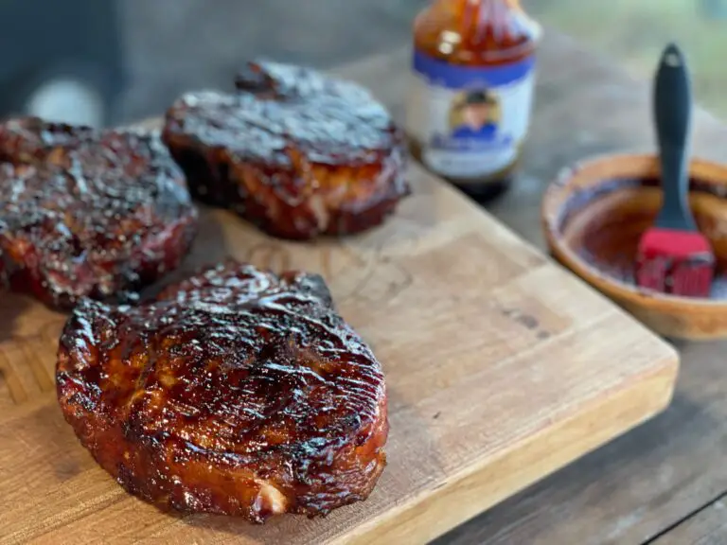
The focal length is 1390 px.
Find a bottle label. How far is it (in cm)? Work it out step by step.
Pixel: (469, 114)
Edge pixels: (406, 121), (530, 108)
Size in pixels = sqrt((530 - 406)^2 + (121 - 108)^2) = 125 px
Actual size: about 8.3 cm
Distance = focal length * actual size / size in pixels = 1390 * 8.3 / 125 = 92.3 cm
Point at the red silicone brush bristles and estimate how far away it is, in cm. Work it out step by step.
Pixel: (675, 262)
Edge pixels: (639, 252), (713, 273)
Size in pixels = sqrt((713 - 639)^2 + (273 - 252)^2) = 77 px
Actual size: about 4.9 cm
Distance = focal length * actual size / size in pixels = 1390 * 4.9 / 77 = 88.5 cm
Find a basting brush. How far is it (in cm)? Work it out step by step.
Pixel: (674, 221)
Edge pixels: (672, 43), (676, 293)
Size in pixels = sqrt((676 - 672)^2 + (293 - 43)^2) = 250 px
Actual size: about 16.0 cm
Distance = focal length * actual size / size in pixels = 1390 * 16.0 / 250 = 89.0 cm
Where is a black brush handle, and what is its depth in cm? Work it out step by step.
Pixel: (673, 138)
Edge pixels: (671, 43), (677, 229)
Size in pixels = sqrt((677 - 671)^2 + (229 - 43)^2) = 186 px
Actual size: about 12.0 cm
Distance = focal length * actual size / size in pixels = 1390 * 12.0 / 186 = 89.7 cm
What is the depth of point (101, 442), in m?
0.718
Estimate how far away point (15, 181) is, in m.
0.837
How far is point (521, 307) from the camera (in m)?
0.834
